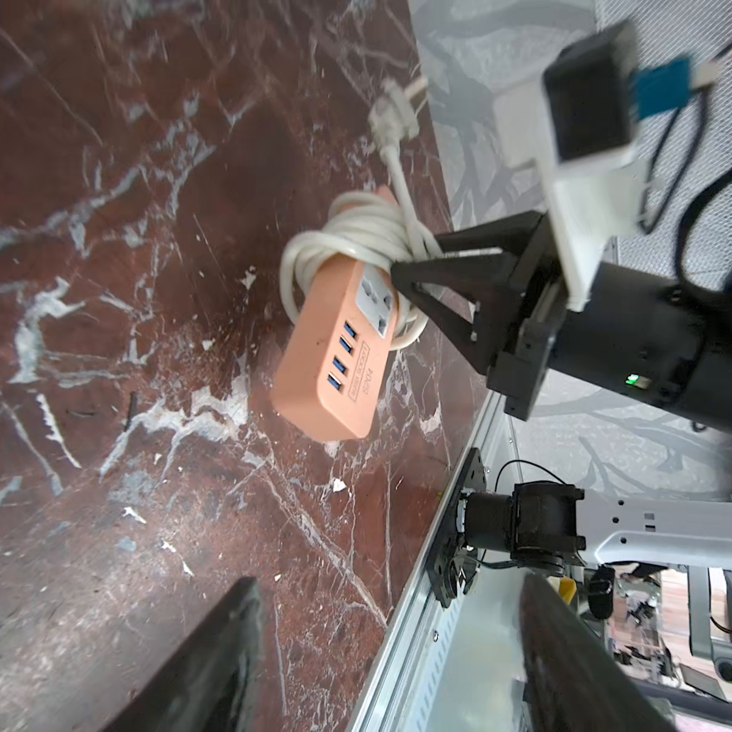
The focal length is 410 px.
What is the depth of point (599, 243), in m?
0.180
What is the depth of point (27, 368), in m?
0.159
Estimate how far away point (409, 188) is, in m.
0.477
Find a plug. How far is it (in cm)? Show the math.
Position in the image: (327, 385)
Endpoints: (313, 438), (360, 261)
Apparent size = sqrt((360 - 313)**2 + (438 - 261)**2) = 183 px
Real size ~ 9.7 cm
Depth = focal length * real size / apparent size = 410 * 9.7 / 183 = 21.7 cm
